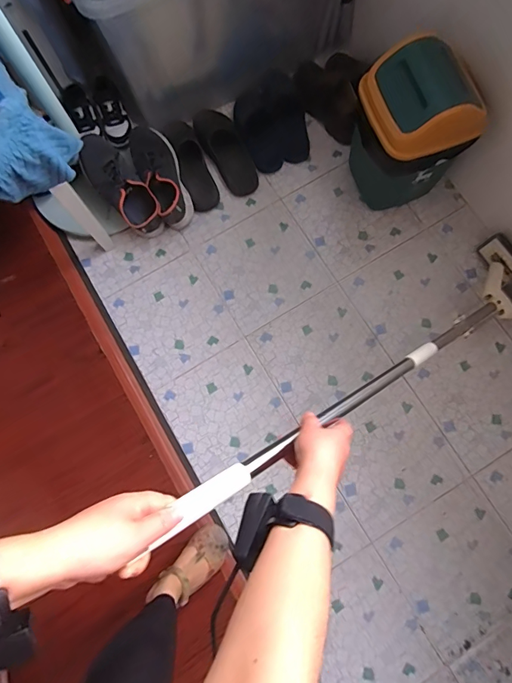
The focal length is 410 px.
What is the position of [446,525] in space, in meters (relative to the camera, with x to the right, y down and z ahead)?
(0.476, 0.458, 1.022)

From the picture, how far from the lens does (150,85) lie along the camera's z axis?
1.16 m

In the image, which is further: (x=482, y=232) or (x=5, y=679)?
(x=482, y=232)

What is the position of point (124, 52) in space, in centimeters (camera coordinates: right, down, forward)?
(-33.1, -72.7, 103.1)

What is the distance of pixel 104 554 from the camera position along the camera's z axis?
1.052ft

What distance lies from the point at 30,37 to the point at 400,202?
113.3 cm

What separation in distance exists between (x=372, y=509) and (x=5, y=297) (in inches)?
46.52

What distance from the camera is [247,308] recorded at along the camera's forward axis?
116.9cm

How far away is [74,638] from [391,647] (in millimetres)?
751

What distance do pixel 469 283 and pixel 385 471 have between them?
0.58 metres

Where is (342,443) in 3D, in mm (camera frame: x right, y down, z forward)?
(97, 114, 460)

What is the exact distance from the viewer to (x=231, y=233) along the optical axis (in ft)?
4.00

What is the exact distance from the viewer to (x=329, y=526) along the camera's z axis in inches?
14.64

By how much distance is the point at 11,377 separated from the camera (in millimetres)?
1151

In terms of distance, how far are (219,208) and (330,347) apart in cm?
53.3

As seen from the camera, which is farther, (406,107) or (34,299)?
(34,299)

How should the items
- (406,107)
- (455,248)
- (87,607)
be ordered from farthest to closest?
(455,248) → (87,607) → (406,107)

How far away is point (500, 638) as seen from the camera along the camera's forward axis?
3.198 ft

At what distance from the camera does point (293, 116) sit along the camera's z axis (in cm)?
128.8

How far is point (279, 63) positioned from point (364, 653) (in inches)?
64.42

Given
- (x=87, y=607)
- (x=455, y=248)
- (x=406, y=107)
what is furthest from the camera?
(x=455, y=248)

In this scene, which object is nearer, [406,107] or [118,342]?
[406,107]

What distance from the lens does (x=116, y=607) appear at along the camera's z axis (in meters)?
0.99
